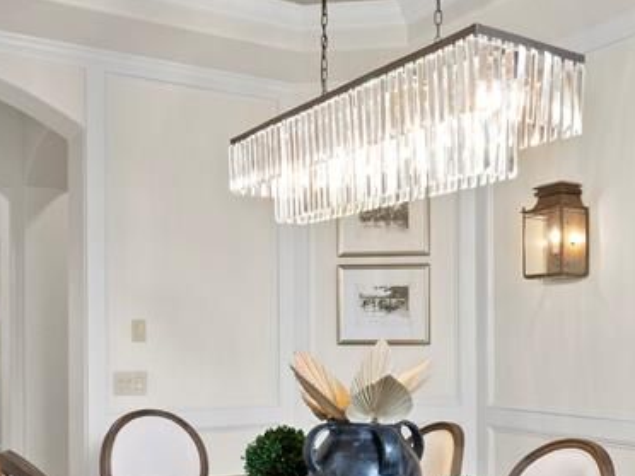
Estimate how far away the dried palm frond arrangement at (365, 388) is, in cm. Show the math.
Opposite edges: (297, 389), (429, 372)
Physical size ≈ 31.1 cm
Size in pixels = sqrt((429 - 297)^2 + (389 - 372)^2) = 133 px
Focal length ≈ 940 px
Depth = focal length * physical size / size in pixels = 940 * 31.1 / 133 = 219.8 cm
